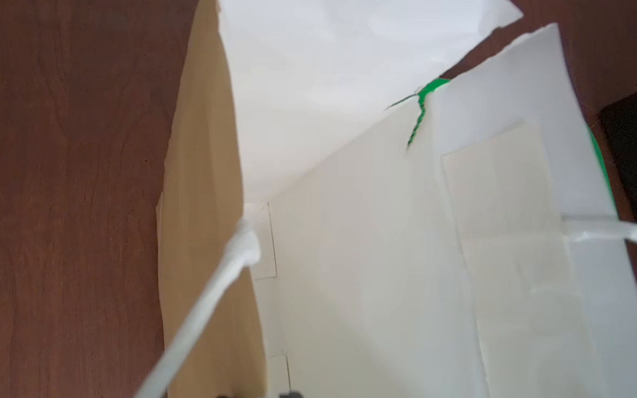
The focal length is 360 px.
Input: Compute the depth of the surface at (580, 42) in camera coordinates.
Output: Approx. 0.630 metres
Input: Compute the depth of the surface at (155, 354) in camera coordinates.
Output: Approx. 0.295 metres
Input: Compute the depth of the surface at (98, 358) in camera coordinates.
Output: Approx. 0.277 metres
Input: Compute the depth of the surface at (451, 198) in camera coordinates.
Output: Approx. 0.195 metres
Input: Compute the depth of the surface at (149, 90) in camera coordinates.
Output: Approx. 0.338 metres
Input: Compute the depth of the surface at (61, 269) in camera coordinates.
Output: Approx. 0.278 metres
